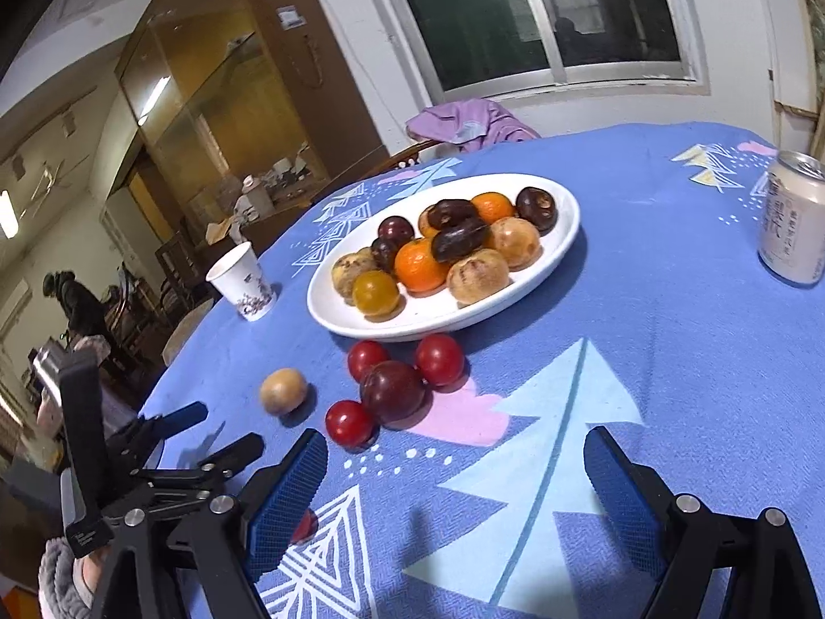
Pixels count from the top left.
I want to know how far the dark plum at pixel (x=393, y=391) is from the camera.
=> Roughly 19.5 centimeters.
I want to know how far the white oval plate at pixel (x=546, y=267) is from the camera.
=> Roughly 21.7 centimeters.
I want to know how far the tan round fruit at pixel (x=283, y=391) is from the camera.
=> Roughly 23.2 centimeters.
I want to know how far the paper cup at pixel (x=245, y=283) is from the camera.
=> Roughly 36.4 centimeters.
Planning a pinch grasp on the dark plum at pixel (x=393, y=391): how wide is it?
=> I'd estimate 3.8 centimeters.
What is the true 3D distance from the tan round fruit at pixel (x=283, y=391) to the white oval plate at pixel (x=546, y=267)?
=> Straight line: 20.3 centimeters.
